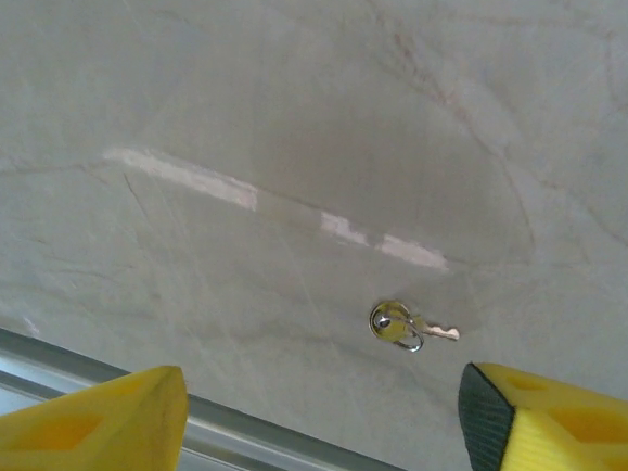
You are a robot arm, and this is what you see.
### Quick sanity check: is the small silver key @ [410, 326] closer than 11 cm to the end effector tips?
yep

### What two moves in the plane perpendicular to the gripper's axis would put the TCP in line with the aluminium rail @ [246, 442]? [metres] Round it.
left by 0.03 m, down by 0.08 m

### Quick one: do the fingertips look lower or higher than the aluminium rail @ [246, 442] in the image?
higher

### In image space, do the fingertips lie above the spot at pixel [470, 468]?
yep

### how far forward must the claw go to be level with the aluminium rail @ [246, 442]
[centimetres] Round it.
5 cm

